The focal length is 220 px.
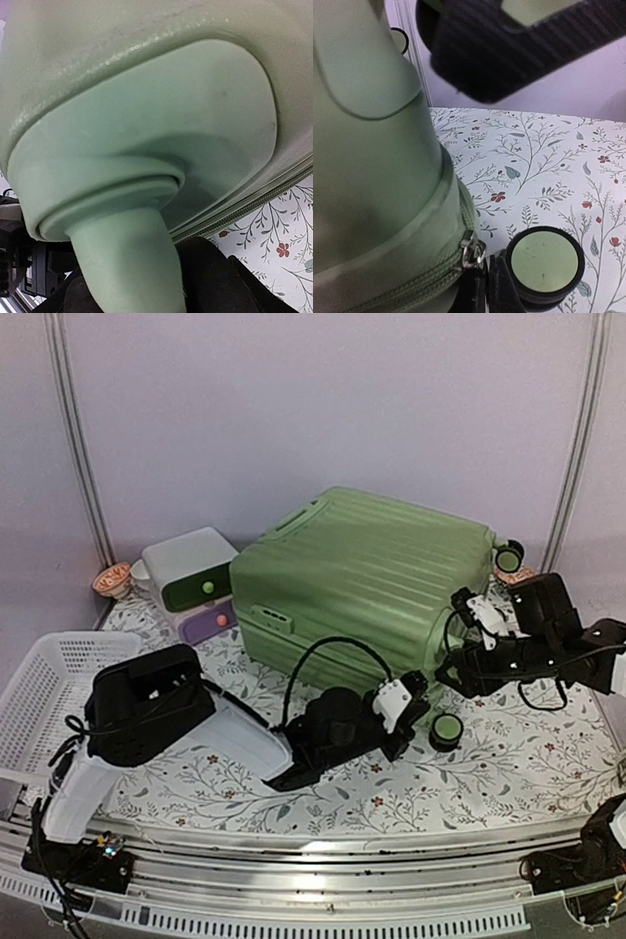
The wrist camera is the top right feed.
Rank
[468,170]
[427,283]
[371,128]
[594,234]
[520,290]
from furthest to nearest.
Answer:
[468,170]
[594,234]
[520,290]
[427,283]
[371,128]

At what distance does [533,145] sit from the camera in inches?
13.49

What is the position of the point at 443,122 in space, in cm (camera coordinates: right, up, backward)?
(-5.9, 7.7, -49.9)

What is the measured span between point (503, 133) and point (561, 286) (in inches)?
12.26

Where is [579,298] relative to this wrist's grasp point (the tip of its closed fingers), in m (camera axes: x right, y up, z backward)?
(0.077, -0.062, -0.041)

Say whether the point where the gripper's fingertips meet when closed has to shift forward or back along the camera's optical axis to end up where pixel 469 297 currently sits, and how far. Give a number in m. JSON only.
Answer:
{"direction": "back", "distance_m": 0.031}

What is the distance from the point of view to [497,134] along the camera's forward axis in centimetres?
40.0

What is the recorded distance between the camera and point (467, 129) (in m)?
0.441

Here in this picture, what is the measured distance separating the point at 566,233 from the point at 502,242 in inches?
3.07

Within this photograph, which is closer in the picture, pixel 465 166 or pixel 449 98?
pixel 465 166

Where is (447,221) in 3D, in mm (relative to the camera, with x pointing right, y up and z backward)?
(-7, -21, -70)

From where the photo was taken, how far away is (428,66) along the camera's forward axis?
2.104 feet

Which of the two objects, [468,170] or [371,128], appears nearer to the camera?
[371,128]

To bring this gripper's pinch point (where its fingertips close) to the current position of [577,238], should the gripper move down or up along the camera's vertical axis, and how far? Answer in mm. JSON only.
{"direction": "down", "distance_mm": 28}

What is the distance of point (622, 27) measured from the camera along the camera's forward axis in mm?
30

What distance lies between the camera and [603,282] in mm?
139

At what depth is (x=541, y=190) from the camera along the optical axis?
0.253m

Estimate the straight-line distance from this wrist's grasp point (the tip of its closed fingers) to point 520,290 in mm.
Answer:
43

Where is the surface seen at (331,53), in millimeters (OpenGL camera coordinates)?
(-29, 21, -37)

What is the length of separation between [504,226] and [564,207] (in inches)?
2.74

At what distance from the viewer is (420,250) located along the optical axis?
6.3 centimetres

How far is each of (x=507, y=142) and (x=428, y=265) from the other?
0.314 metres

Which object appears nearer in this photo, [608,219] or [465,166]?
[608,219]

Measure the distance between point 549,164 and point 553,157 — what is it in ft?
0.064

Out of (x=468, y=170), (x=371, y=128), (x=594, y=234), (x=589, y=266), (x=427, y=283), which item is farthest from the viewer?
(x=468, y=170)

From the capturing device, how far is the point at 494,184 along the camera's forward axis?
280 mm

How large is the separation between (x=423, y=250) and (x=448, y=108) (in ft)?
1.768
